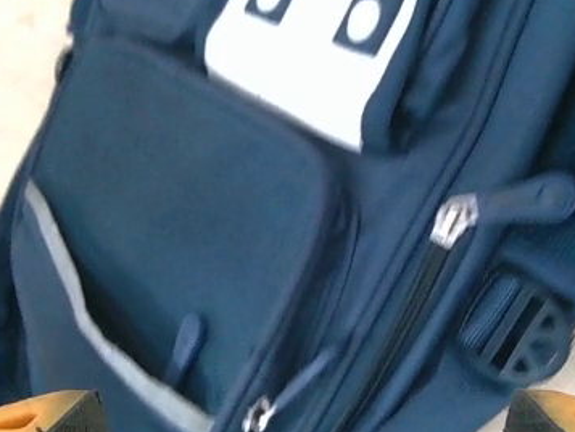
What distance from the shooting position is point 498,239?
0.642 feet

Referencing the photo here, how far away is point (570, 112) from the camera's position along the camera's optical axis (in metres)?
0.19

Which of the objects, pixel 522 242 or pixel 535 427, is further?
pixel 522 242

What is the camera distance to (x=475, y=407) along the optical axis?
195mm

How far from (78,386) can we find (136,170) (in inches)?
3.97

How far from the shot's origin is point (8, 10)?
0.61 meters

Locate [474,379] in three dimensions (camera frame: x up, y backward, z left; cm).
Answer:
(-5.1, -19.6, -5.8)

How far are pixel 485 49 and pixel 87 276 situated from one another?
209mm

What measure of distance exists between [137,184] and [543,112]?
7.01 inches

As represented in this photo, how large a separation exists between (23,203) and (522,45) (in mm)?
293

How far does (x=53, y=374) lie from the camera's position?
30.5 cm

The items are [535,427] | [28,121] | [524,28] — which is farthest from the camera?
[28,121]

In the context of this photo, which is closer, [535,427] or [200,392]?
[535,427]

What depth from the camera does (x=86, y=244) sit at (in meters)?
0.31

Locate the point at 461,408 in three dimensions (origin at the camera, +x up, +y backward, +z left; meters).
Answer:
(-0.060, -0.198, -0.055)

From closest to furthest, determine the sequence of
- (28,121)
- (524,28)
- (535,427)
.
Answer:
(535,427)
(524,28)
(28,121)

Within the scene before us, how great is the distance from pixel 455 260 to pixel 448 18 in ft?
0.24

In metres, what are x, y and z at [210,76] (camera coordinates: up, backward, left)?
(0.061, -0.275, 0.034)

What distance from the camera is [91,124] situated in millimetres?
329

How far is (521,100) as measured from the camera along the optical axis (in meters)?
0.19

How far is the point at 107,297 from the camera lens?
0.29 metres

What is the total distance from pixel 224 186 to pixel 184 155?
0.107 feet
